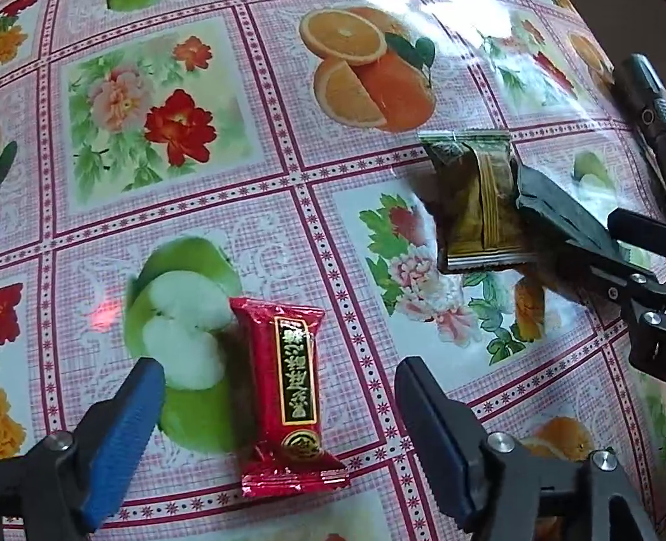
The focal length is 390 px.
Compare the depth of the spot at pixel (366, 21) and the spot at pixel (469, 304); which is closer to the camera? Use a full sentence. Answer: Looking at the spot at pixel (366, 21) and the spot at pixel (469, 304), what sits nearer the lens is the spot at pixel (469, 304).
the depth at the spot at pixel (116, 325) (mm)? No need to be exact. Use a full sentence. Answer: The picture puts the spot at pixel (116, 325) at a depth of 133 mm.
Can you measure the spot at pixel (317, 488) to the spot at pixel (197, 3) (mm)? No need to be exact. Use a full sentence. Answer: The spot at pixel (317, 488) and the spot at pixel (197, 3) are 248 mm apart.
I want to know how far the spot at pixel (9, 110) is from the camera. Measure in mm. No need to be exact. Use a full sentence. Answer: From where the picture was taken, the spot at pixel (9, 110) is about 153 mm away.
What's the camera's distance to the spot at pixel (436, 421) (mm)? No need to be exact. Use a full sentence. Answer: From where the picture was taken, the spot at pixel (436, 421) is about 87 mm away.
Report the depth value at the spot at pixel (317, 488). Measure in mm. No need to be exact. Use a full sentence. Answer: In camera coordinates, the spot at pixel (317, 488) has a depth of 112 mm.
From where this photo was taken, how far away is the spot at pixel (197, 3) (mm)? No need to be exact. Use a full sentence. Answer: In this image, the depth of the spot at pixel (197, 3) is roughly 181 mm.
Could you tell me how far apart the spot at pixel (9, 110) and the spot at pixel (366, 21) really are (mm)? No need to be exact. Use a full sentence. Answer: The Euclidean distance from the spot at pixel (9, 110) to the spot at pixel (366, 21) measures 216 mm.
